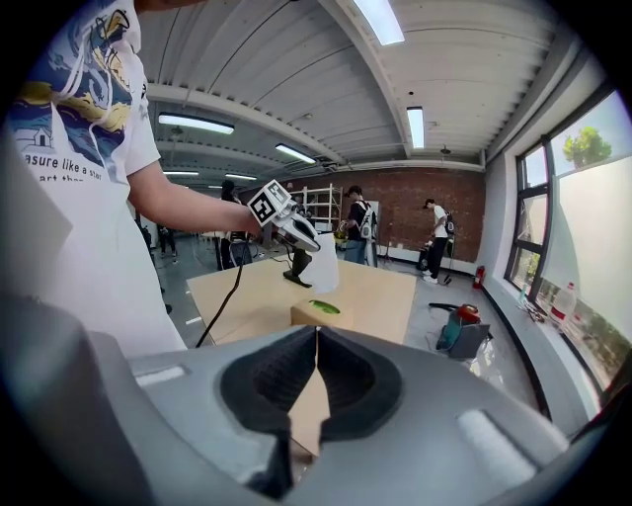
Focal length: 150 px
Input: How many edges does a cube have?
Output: A cube has 12 edges.
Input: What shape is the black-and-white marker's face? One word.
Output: Square
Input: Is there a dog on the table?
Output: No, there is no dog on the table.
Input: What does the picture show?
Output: A gripper's view of a large indoor workspace, where a person in a white printed shirt holds a device with a black-and-white marker over a light-coloured table while others stand in the background.
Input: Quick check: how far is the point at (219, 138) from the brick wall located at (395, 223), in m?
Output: ~4.80 meters
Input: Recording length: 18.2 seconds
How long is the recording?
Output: 18.2 seconds
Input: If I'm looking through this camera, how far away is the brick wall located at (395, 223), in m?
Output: ~3.64 meters
